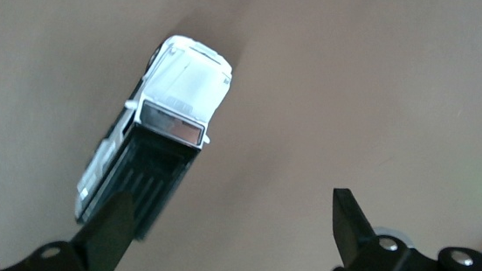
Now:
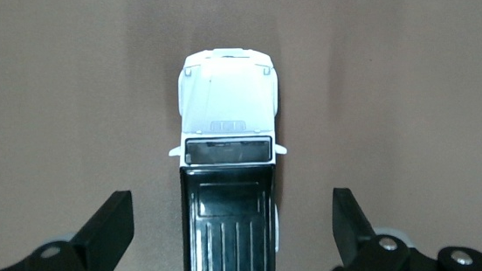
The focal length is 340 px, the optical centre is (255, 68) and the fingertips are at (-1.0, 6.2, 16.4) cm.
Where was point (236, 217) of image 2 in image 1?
[154, 173]
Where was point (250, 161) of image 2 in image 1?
[183, 138]
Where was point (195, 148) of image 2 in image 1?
[147, 109]
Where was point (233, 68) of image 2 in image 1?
[206, 66]
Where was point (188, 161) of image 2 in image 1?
[141, 118]
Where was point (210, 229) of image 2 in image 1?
[130, 172]
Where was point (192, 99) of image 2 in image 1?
[164, 72]
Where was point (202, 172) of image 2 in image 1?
[147, 131]
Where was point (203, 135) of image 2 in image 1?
[157, 102]
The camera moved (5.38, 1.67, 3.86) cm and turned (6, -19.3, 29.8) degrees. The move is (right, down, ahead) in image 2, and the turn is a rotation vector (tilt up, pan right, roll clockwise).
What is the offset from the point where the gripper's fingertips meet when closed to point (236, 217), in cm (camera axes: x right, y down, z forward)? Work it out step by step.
Match in image 1: (154, 173)
Lens distortion: small
With the camera's turn undone = (154, 173) rotated by (-6, 19.3, -29.8) degrees = (341, 219)
Shift in x = 341 − 236 = 105 px
Pixels from centre = 341 − 255 = 86 px
Depth = (focal length × move right − pixels from centre × move ahead) ÷ shift = (340 × 5.38 − 86 × 3.86) ÷ 105 = (1829.2 − 331.96) ÷ 105 = 1497.24 ÷ 105 = 14.3 cm
Right of the camera = (x − centre x) × depth ÷ focal length = (236 − 255) × 14.3 ÷ 340 = -0.8 cm
Down from the camera = (y − centre y) × depth ÷ focal length = (217 − 68) × 14.3 ÷ 340 = 6.3 cm
Offset = (right, down, depth) − fingertips = (-0.8, 6.3, 14.3) − (-1.0, 6.2, 16.4) = (0.2, 0.1, -2.1) cm
Between the fingers? yes
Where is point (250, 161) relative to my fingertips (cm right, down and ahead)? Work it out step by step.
Match in image 1: (183, 138)
Lens distortion: small
With the camera's turn undone = (183, 138) rotated by (-6, 19.3, -29.8) degrees = (349, 173)
Shift in x = 349 − 250 = 99 px
Pixels from centre = 349 − 255 = 94 px
Depth = (focal length × move right − pixels from centre × move ahead) ÷ shift = (340 × 5.38 − 94 × 3.86) ÷ 99 = (1829.2 − 362.84) ÷ 99 = 1466.36 ÷ 99 = 14.8 cm
Right of the camera = (x − centre x) × depth ÷ focal length = (250 − 255) × 14.8 ÷ 340 = -0.2 cm
Down from the camera = (y − centre y) × depth ÷ focal length = (161 − 68) × 14.8 ÷ 340 = 4.0 cm
Offset = (right, down, depth) − fingertips = (-0.2, 4.0, 14.8) − (-1.0, 6.2, 16.4) = (0.8, -2.2, -1.6) cm
Between the fingers? no
